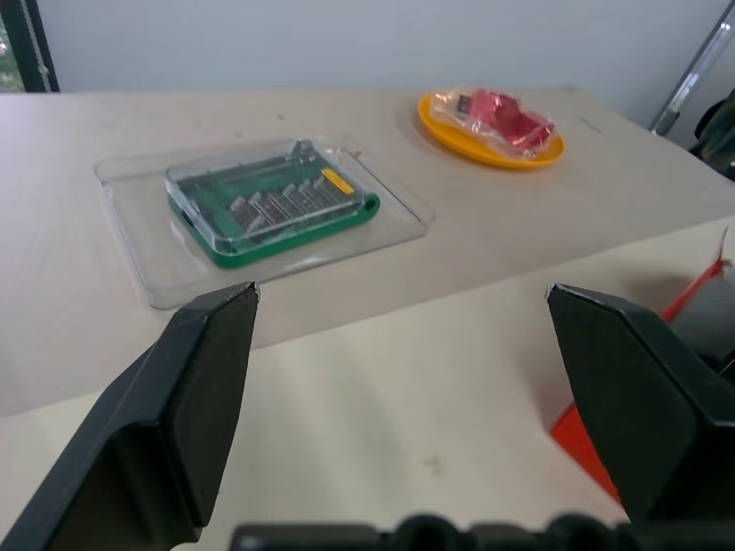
the spot at (320, 142) depth from viewpoint: 18.4 inches.
the spot at (302, 338) observed depth: 11.5 inches.
the spot at (704, 85) depth value: 43.2 inches.
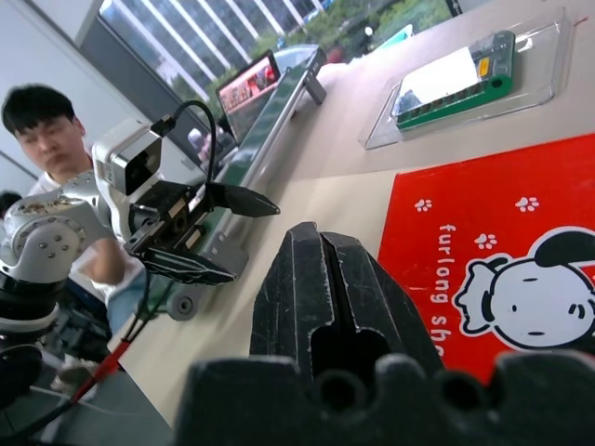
the spot at (345, 151) depth from viewpoint: 21.6 inches.
the spot at (323, 85) observed depth: 31.3 inches.
the spot at (554, 17) depth value: 16.1 inches.
